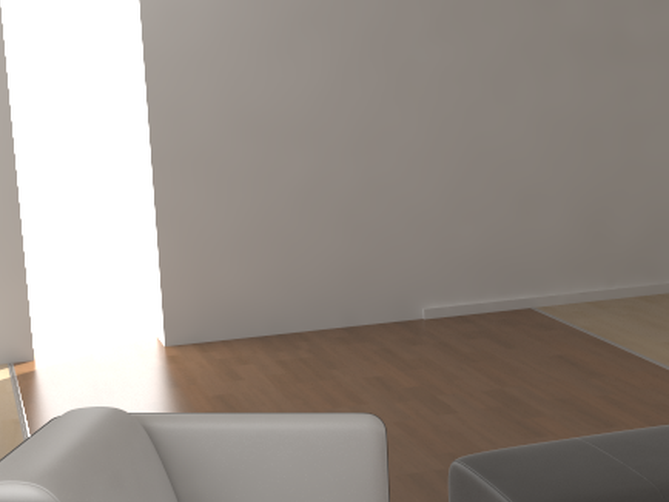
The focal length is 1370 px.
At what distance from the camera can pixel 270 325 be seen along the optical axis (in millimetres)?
7625

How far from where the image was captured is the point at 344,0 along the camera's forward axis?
24.5 feet

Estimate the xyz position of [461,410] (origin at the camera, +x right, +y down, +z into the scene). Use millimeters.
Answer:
(557, 699, 5960)

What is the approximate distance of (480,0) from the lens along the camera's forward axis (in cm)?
769

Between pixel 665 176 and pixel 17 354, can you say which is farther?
pixel 665 176

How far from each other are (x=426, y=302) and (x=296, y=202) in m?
0.97

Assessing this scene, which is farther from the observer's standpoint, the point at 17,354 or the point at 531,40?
the point at 531,40

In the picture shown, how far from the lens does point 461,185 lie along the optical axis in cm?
781

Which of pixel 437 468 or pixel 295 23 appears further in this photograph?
pixel 295 23

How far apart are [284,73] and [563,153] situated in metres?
1.72

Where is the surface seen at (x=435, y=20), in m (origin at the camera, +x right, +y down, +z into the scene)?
(0.56, -1.27, 7.63)

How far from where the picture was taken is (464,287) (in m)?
7.91

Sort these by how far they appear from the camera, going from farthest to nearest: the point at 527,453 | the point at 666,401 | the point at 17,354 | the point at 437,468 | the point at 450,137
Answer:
the point at 450,137, the point at 17,354, the point at 666,401, the point at 437,468, the point at 527,453

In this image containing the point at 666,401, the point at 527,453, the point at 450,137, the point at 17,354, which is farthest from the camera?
the point at 450,137

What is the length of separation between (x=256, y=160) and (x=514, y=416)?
2.36 meters

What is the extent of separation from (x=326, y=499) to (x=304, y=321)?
4.05 m

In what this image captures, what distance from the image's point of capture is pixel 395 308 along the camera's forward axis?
25.6 ft

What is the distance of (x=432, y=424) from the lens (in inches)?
227

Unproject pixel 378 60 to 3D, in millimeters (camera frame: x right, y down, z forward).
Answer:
(242, -1045, 7576)

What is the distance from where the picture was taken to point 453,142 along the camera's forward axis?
25.5 feet

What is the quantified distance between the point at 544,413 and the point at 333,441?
244 centimetres

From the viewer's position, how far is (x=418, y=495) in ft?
16.1

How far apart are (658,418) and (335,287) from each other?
8.06 ft
